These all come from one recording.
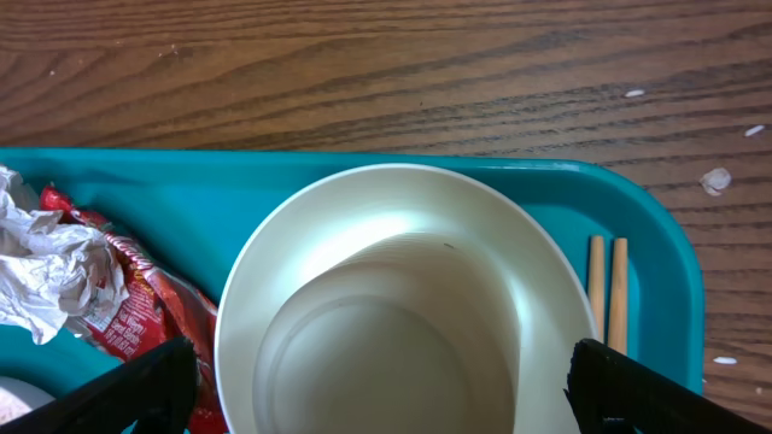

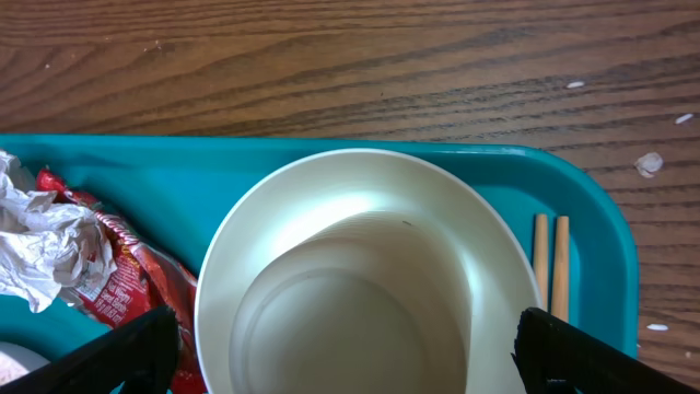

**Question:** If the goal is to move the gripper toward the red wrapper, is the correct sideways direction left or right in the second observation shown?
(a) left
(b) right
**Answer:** a

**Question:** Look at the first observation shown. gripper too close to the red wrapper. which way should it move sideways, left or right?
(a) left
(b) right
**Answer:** b

